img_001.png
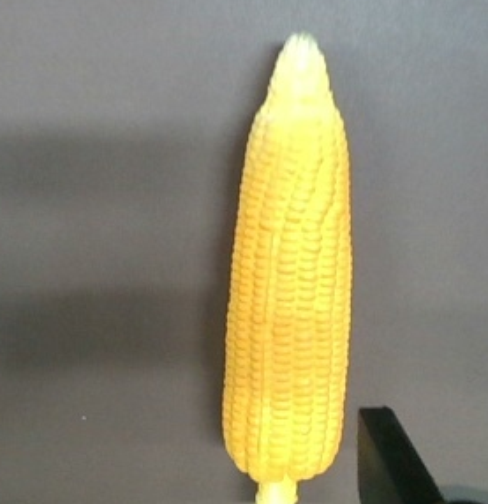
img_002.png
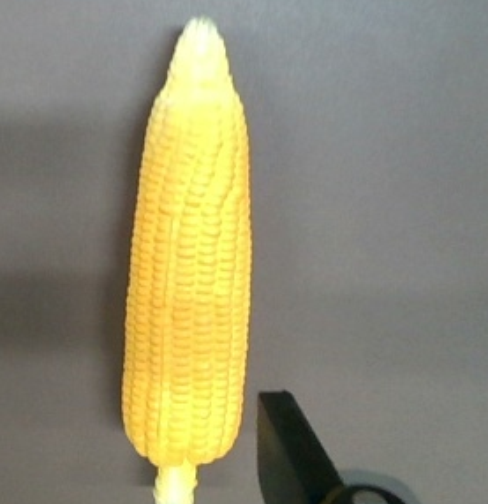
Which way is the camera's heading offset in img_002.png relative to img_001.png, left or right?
right

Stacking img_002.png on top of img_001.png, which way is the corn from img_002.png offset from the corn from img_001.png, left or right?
left

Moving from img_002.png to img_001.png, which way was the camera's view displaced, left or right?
left

